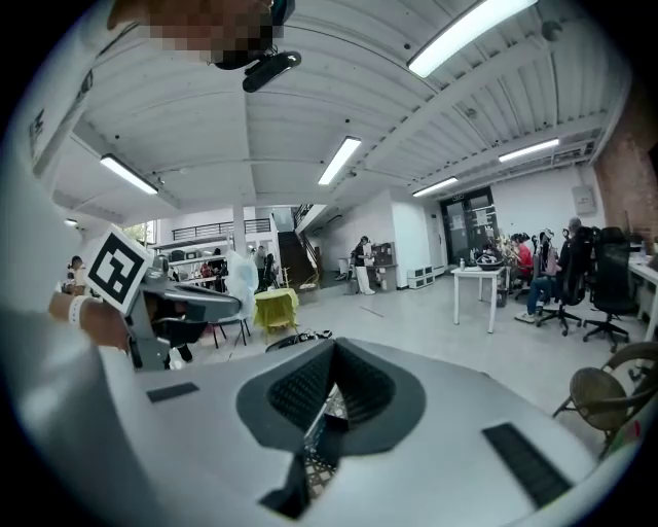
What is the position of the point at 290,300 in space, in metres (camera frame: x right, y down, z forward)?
(-0.617, 0.553, 2.185)

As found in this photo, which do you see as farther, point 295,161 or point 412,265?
point 412,265

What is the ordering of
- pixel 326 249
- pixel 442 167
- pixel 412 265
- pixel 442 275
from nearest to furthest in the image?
1. pixel 442 167
2. pixel 412 265
3. pixel 442 275
4. pixel 326 249

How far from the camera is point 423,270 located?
4.021 m

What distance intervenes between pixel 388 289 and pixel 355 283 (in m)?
0.962

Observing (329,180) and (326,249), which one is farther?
(326,249)

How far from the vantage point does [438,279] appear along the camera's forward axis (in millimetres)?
4506

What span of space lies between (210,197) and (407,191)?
215.12 inches

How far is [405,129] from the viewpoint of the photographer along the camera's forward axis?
1736 mm

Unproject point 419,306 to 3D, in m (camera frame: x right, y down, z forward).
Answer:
(1.718, 0.870, 2.775)

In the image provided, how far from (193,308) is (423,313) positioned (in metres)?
3.014

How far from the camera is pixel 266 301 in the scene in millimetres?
2149

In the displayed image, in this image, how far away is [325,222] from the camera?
6.151 metres

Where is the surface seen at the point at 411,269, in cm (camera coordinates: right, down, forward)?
(218.3, 19.6, 403.1)

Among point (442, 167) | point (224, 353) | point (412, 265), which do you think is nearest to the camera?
point (224, 353)

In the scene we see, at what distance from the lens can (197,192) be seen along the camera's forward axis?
2655mm

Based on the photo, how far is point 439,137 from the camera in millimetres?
1961

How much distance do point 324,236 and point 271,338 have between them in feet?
16.268

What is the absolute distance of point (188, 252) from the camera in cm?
267.9

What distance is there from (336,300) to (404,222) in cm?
290.5

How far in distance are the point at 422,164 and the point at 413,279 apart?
114.36 inches

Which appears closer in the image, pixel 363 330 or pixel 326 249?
pixel 363 330

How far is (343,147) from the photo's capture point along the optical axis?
5.649ft
